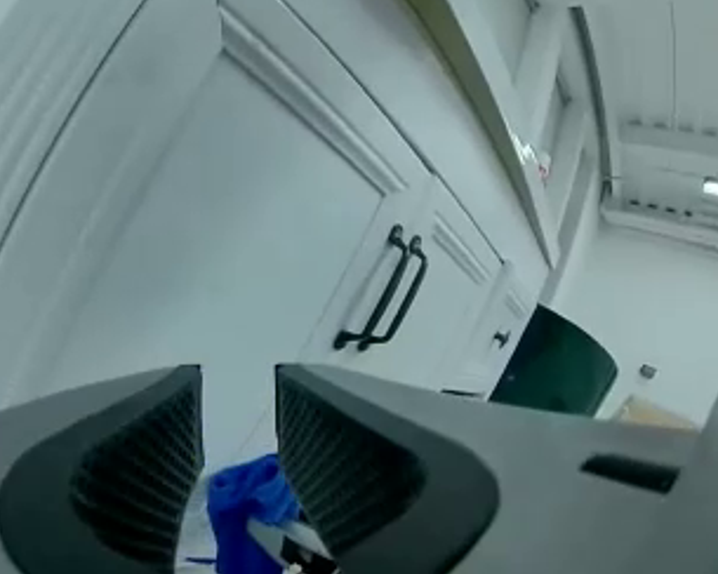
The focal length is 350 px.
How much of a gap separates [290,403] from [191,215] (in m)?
0.131

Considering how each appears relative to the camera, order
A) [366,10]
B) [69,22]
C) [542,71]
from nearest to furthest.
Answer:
[69,22] → [366,10] → [542,71]

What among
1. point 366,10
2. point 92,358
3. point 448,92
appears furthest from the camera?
point 448,92

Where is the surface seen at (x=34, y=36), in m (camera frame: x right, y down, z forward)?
(-0.136, -0.105, 0.084)

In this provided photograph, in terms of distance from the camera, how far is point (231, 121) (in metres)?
0.181

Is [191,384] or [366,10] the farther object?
[366,10]

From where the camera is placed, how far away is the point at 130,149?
0.466 feet

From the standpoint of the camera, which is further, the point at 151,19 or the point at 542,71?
the point at 542,71

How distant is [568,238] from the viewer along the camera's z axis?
3179 millimetres

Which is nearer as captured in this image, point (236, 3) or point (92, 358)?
point (236, 3)

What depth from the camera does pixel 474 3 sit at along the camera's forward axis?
265mm

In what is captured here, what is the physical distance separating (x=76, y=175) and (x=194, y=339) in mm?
135

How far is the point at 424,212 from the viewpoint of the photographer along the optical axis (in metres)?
0.368

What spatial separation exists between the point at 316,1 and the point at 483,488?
0.253 metres

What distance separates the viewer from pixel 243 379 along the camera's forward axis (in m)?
0.276

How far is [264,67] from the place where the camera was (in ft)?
0.588

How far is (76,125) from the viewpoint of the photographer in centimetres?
11.7

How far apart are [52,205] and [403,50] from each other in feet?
0.931

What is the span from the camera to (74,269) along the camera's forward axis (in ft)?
0.477

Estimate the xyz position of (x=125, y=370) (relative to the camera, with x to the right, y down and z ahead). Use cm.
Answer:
(-14.1, 6.1, 19.6)

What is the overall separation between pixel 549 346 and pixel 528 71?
1759mm

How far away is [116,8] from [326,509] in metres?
0.221

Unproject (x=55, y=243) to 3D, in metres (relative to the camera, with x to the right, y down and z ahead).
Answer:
(-0.147, -0.014, 0.132)
